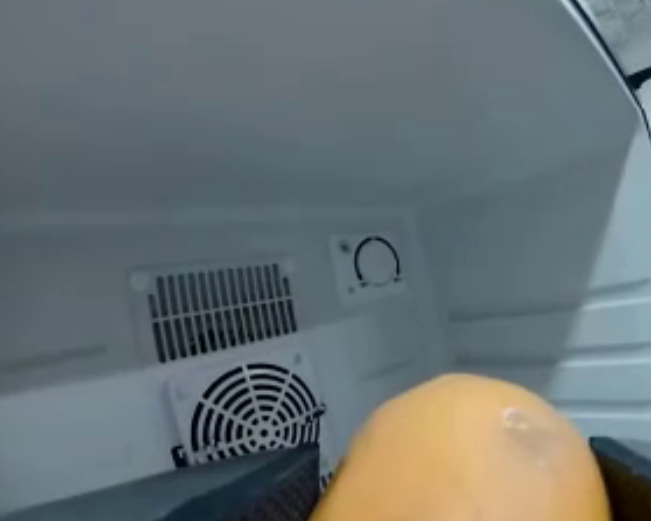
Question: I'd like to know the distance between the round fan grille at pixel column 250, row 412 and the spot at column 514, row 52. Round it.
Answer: 9in

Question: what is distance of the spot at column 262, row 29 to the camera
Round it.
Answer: 4in

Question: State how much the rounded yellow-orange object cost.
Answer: I can't tell its price from the photo.

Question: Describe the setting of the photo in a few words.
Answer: a pale, vented interior compartment

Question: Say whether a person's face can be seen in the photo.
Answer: No, there is no face in view.

